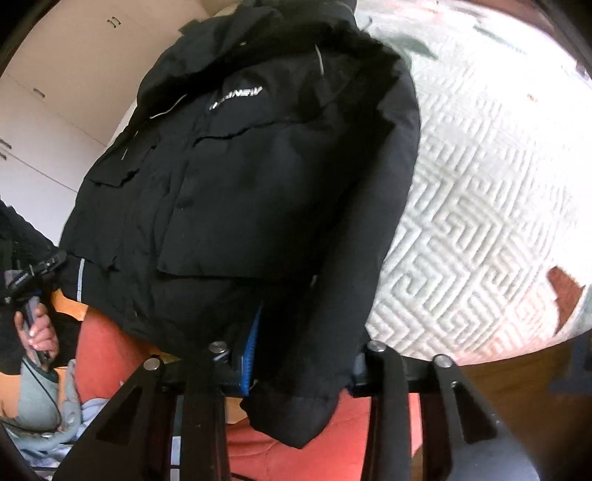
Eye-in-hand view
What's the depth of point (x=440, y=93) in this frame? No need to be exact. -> Estimated at 6 inches.
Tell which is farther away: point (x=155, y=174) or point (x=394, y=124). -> Point (x=155, y=174) sits farther back.
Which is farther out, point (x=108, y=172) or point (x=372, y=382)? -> Point (x=108, y=172) is further.
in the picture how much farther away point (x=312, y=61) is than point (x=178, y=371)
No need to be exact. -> by 5 inches
